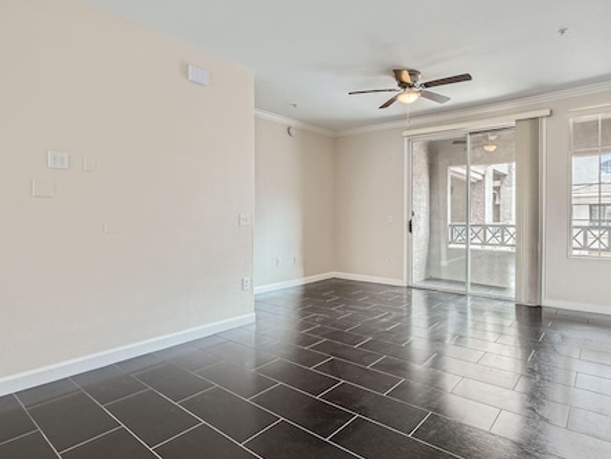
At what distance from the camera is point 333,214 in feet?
23.1

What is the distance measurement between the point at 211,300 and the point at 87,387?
1.31 m

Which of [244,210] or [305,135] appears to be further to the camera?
[305,135]

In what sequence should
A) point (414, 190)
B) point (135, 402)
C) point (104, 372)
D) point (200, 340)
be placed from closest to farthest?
point (135, 402) → point (104, 372) → point (200, 340) → point (414, 190)

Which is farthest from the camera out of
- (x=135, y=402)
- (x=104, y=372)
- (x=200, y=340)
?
(x=200, y=340)

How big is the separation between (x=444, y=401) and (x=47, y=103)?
3.29 metres

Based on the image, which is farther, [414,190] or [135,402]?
[414,190]

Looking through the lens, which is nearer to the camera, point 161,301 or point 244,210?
point 161,301

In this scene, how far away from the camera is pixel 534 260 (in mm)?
4842

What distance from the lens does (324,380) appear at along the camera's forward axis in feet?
8.75

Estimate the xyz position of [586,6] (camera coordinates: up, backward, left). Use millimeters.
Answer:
(1658, -2797, -2083)

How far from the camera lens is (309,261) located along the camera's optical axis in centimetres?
653

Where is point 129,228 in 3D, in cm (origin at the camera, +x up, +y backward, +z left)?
(1, -301, 143)

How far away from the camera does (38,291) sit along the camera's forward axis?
2.52 meters

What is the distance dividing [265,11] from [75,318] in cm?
269

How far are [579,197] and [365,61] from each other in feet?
10.5

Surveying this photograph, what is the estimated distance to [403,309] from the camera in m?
4.66

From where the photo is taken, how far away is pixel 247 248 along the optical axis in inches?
158

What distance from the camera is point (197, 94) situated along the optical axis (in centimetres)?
349

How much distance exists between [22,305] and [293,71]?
10.5ft

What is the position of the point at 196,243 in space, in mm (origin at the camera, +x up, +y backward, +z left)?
(-127, -3510, 1033)

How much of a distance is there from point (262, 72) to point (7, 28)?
2.25 meters

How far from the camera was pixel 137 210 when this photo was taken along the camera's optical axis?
120 inches
